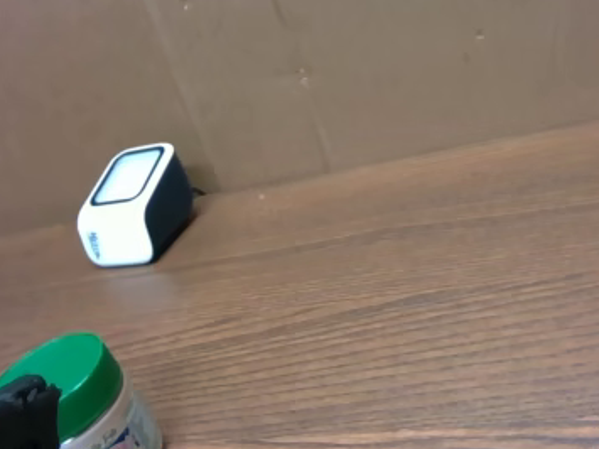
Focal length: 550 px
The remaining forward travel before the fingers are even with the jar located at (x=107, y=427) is 14.1 cm.
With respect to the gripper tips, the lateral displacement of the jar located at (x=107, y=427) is 12.7 cm left.
